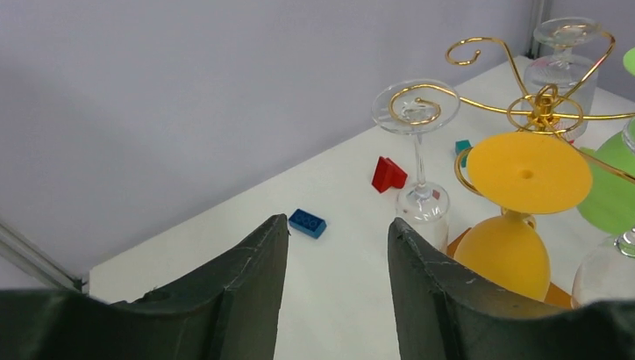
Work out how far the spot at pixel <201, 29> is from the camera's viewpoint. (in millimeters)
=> 613 millimeters.
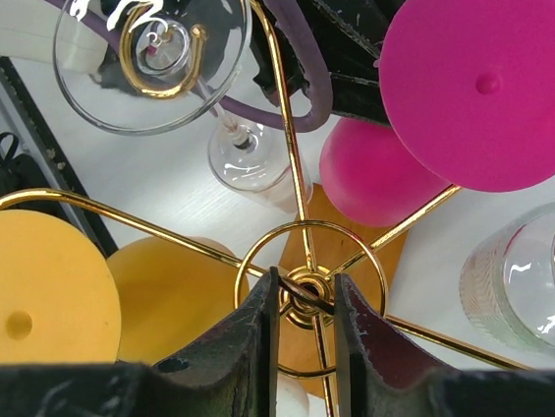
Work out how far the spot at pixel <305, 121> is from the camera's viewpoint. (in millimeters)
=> 198 millimeters.
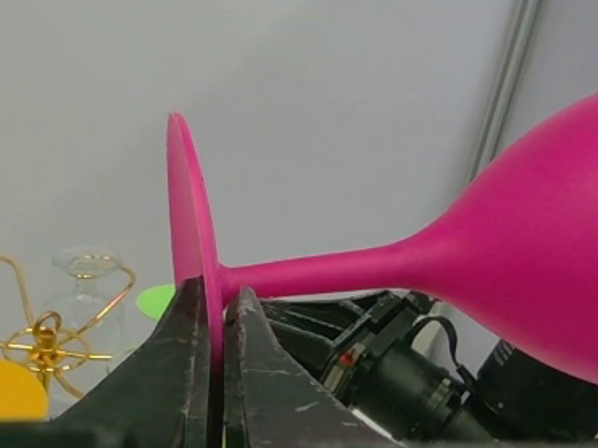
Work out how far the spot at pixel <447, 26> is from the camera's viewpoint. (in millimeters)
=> 1027 millimeters.
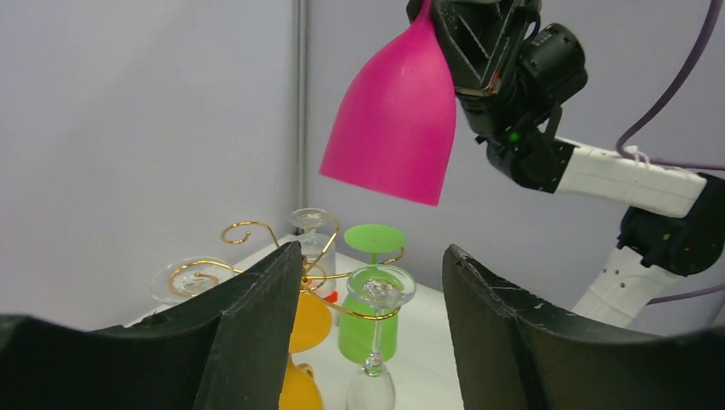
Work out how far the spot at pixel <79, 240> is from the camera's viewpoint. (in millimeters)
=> 641 millimeters.
